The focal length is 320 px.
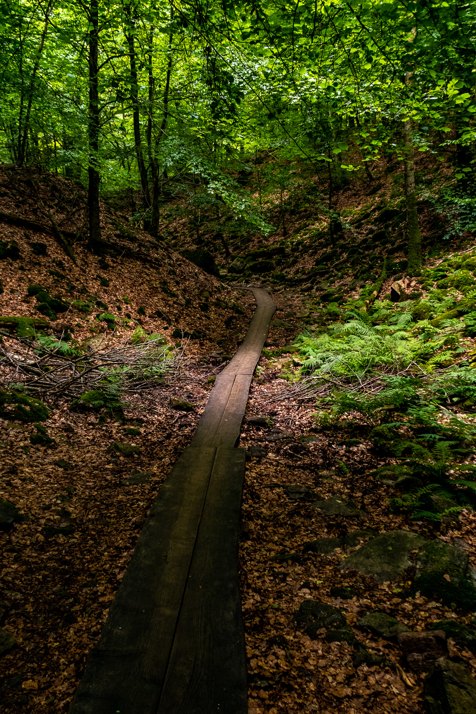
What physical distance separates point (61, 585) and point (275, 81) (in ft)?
20.1

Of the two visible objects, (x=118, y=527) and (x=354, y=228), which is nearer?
(x=118, y=527)

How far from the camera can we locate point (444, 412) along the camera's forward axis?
4211 mm

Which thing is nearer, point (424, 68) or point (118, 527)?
point (118, 527)

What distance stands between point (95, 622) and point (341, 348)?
20.1ft

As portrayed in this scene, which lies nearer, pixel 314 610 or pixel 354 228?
pixel 314 610

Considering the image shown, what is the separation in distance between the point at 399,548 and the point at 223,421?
3.20 m

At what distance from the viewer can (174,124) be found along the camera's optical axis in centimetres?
948

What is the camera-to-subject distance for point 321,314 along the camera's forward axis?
1187 centimetres

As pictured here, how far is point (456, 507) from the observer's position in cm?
281

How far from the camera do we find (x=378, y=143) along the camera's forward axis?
5996 millimetres

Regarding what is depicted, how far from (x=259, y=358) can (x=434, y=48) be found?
20.7ft

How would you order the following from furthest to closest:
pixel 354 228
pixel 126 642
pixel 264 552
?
pixel 354 228
pixel 264 552
pixel 126 642

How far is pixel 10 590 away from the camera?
2318 mm

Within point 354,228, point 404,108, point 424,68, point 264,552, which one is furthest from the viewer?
point 354,228

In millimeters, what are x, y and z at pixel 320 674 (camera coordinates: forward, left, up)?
(1973, -506, -1936)

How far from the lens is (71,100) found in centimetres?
736

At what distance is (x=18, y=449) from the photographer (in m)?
3.79

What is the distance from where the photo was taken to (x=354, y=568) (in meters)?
2.70

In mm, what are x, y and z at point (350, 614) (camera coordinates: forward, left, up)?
(2320, -808, -1844)

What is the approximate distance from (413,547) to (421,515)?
38cm

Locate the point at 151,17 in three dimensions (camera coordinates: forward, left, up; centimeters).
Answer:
(415, 111, 435)

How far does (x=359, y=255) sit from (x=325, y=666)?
47.7 feet
